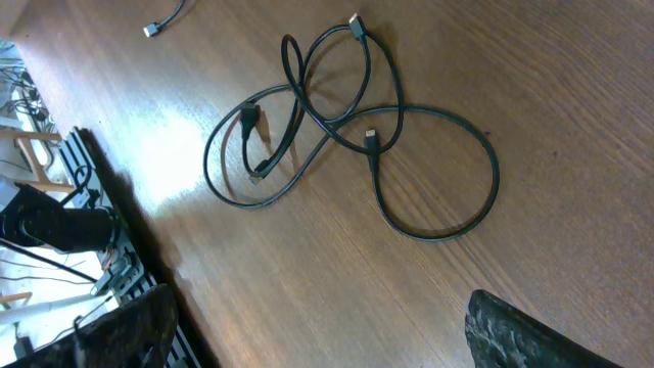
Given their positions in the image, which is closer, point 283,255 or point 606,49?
point 606,49

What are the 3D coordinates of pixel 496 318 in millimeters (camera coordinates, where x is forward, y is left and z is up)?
(80, -42, -33)

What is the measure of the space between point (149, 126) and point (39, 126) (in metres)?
2.12

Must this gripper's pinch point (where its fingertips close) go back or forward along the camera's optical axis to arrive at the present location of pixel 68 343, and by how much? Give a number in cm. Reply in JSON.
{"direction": "back", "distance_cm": 3.5}

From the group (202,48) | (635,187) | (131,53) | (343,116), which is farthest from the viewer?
(131,53)

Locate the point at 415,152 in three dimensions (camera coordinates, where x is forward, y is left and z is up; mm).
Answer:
(353, -97, 33)

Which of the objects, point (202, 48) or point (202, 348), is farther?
point (202, 48)

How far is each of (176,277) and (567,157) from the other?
0.49 meters

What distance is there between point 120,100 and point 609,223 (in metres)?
0.66

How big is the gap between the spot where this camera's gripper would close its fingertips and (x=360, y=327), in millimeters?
297

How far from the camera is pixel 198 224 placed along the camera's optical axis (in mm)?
461

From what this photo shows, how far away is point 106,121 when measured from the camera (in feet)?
1.82

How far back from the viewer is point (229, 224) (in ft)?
1.45

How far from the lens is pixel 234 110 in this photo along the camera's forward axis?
449 millimetres

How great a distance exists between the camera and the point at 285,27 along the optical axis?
0.43 m

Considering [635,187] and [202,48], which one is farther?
[202,48]

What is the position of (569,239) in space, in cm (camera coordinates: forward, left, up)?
(29.4, -22.0, -5.0)

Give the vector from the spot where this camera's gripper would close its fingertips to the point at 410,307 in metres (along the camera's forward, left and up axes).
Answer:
(0.249, -0.090, -0.093)

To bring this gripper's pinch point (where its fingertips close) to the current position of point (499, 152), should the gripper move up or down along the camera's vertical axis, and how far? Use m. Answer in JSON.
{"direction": "up", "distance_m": 0.065}

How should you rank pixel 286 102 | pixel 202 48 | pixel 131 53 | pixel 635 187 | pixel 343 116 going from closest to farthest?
pixel 635 187 < pixel 343 116 < pixel 286 102 < pixel 202 48 < pixel 131 53

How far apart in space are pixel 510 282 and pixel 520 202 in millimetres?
76

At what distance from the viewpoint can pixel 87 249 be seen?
17.42 inches

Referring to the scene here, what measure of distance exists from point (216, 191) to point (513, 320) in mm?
422

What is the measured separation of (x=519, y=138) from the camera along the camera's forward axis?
0.32 m

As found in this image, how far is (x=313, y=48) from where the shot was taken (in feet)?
1.33

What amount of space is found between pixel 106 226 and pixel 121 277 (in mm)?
76

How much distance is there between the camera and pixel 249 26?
452mm
